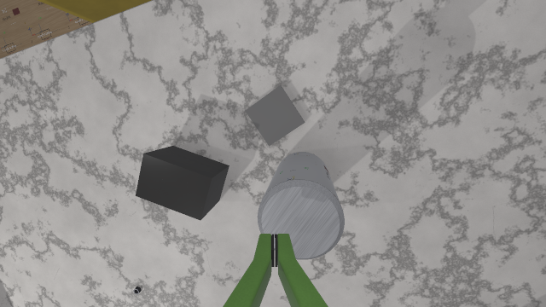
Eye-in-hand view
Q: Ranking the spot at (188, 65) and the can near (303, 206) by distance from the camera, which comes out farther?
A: the spot at (188, 65)
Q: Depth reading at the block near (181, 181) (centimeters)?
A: about 24.7 centimetres
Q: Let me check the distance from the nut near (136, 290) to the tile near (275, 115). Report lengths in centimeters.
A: about 35.7 centimetres
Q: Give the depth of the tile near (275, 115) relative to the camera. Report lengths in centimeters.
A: about 26.7 centimetres
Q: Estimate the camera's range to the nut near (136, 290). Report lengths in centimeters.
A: about 35.8 centimetres
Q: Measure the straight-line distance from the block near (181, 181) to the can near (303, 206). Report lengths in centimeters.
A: about 14.9 centimetres
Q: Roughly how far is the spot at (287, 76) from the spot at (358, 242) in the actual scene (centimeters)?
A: about 22.9 centimetres
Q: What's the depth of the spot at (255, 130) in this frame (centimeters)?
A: about 28.2 centimetres
